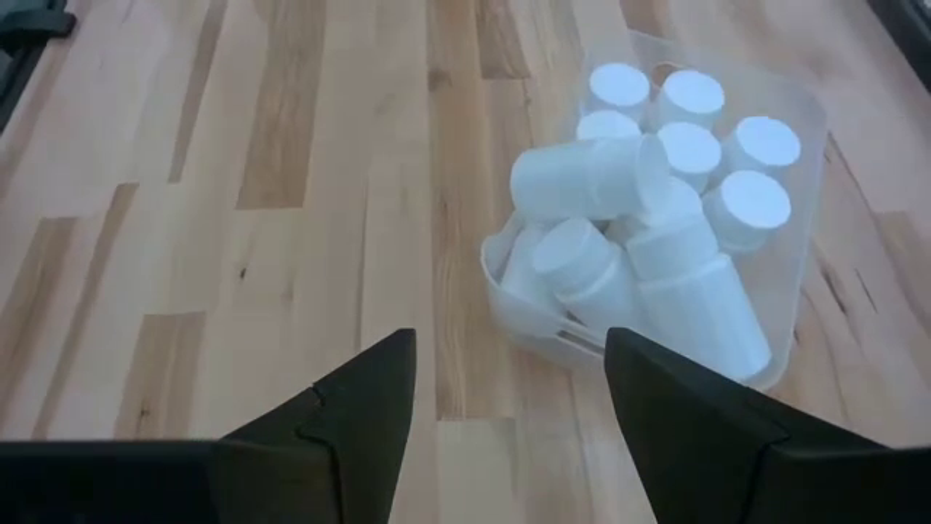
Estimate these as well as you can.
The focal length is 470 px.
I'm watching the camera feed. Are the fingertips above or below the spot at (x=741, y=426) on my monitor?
Above.
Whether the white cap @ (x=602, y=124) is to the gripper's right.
Yes.
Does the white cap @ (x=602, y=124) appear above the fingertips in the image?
Yes.
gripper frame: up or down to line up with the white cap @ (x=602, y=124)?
Up.
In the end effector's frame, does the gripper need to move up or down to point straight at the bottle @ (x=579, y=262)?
Down.
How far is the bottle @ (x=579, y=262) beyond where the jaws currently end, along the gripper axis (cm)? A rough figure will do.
12 cm.
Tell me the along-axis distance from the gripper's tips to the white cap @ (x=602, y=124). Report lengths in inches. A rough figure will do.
7 in.
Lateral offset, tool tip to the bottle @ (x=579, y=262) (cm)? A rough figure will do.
Right 4 cm.
